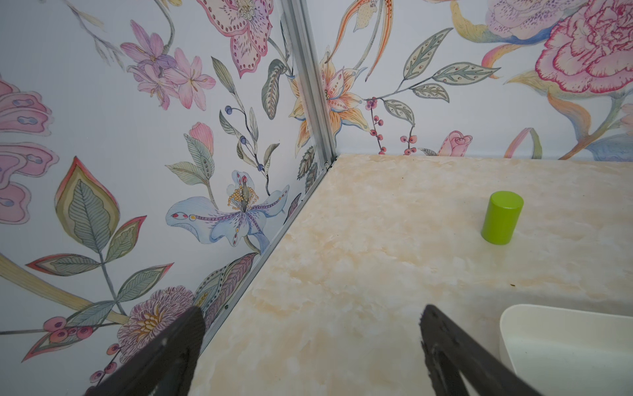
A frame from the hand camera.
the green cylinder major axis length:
6 cm
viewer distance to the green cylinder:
24 cm
